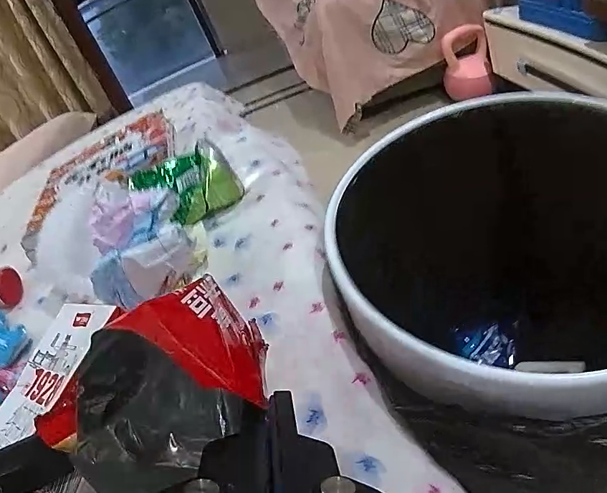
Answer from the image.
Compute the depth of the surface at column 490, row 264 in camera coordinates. about 302 millimeters
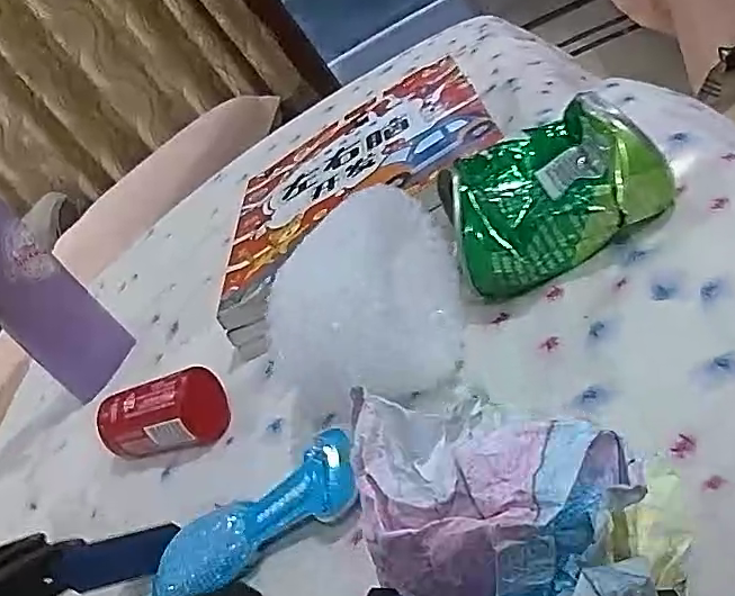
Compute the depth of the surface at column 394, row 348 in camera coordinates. about 228 millimeters
